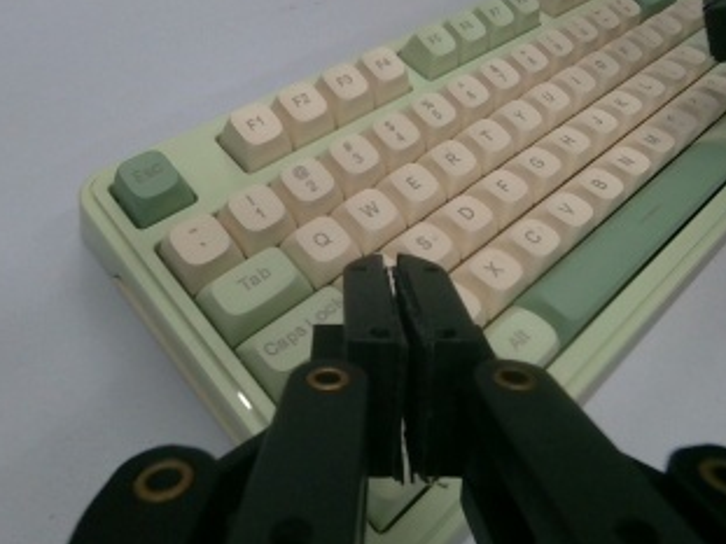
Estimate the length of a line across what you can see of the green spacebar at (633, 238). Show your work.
Physical span ≈ 1.6 cm
Opposite edges: (612, 217), (650, 255)
Span in the image = √((650 - 612)² + (255 - 217)²) = 54 px
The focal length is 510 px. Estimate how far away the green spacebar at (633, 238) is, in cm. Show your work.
Depth = focal length · physical span / span in the image = 510 · 1.6 / 54 = 15.1 cm
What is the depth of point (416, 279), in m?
0.091
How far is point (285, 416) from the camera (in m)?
0.063
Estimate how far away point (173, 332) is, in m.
0.133
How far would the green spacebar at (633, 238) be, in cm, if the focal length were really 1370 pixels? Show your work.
Depth = focal length · physical span / span in the image = 1370 · 1.6 / 54 = 40.6 cm
